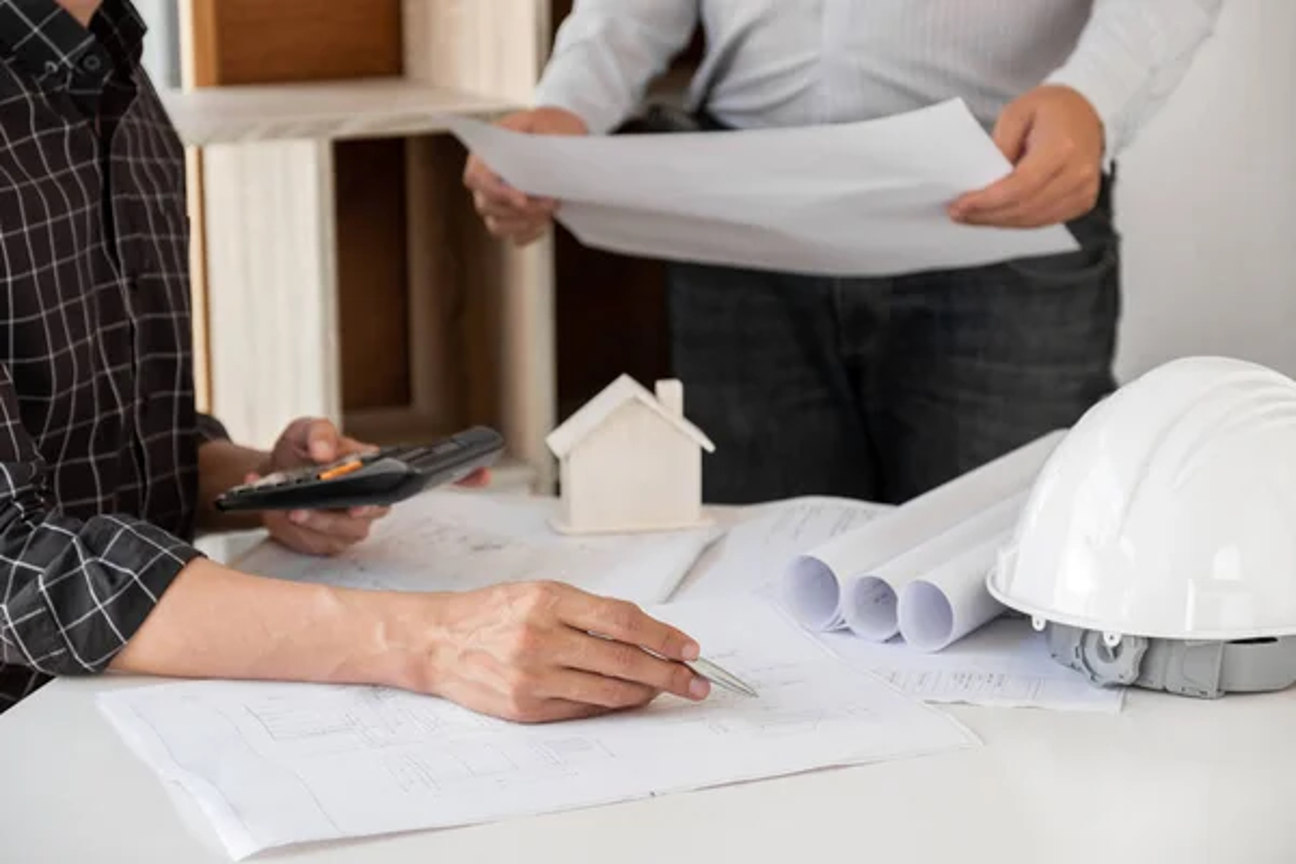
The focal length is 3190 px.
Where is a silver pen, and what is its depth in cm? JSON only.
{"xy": [722, 677], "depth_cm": 189.3}
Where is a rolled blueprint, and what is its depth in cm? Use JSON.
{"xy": [901, 538], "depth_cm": 207.1}
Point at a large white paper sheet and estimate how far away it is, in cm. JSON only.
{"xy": [776, 195], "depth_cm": 243.4}
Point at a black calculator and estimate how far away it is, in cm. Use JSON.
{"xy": [370, 476], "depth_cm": 207.6}
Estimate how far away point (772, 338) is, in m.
2.668
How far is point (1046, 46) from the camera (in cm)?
259.0
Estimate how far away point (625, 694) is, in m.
1.842
